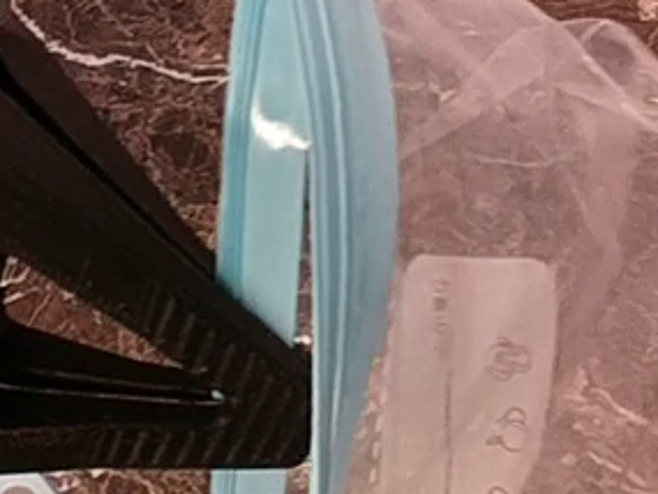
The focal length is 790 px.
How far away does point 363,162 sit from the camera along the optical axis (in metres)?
0.092

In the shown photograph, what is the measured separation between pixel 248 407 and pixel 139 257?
29 mm

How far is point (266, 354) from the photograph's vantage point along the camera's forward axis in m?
0.113

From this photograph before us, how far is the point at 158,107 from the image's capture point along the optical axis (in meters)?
0.425

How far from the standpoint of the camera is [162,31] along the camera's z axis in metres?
0.455

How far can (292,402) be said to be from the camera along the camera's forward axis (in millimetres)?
117

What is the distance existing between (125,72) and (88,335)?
0.548ft

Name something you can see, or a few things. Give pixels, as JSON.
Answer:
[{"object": "zip-top bag", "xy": [518, 252]}]

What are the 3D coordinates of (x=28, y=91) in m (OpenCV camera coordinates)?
(-0.045, -0.023, 0.110)

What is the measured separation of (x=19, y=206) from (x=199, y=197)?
0.293m

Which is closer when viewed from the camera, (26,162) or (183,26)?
(26,162)

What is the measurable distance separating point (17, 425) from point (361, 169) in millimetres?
65

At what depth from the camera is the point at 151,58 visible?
446 mm

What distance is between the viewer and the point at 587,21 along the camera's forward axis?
0.379 m

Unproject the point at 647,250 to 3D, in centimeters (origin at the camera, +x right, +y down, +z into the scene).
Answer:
(13.2, 0.2, 31.0)

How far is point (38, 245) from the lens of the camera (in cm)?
9.8
